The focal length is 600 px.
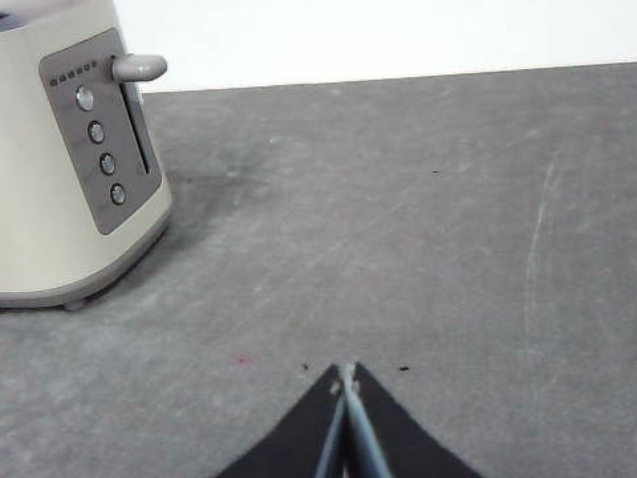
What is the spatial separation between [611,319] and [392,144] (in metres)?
0.31

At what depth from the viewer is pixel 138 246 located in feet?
1.37

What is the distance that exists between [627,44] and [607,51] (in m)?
0.02

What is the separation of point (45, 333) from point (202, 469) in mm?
165

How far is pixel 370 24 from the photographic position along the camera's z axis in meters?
0.74

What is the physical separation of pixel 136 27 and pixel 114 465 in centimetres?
65.7

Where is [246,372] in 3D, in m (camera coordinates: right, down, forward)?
(-0.039, 0.072, 0.321)

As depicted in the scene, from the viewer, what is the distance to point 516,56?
72.0 centimetres

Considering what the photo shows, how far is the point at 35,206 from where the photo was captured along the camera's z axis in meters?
0.35

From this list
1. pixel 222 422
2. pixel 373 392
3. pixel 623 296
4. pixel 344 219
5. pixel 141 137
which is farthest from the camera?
pixel 344 219

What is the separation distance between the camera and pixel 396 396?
290mm

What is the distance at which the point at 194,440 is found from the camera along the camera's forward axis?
28.4 centimetres

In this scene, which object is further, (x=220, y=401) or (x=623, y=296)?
(x=623, y=296)

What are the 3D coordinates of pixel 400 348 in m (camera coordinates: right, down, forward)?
(0.044, 0.059, 0.320)

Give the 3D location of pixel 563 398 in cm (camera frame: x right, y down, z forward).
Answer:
(11.4, 7.5, 27.3)

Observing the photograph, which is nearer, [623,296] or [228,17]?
[623,296]

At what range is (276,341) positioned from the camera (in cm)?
34.0

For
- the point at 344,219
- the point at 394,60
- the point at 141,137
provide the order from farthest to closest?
the point at 394,60
the point at 344,219
the point at 141,137

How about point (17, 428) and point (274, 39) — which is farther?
point (274, 39)

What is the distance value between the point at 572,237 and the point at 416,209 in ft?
0.38

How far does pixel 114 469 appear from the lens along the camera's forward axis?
0.907 ft

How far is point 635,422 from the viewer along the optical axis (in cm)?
25.6

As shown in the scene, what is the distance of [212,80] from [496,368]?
0.63 metres
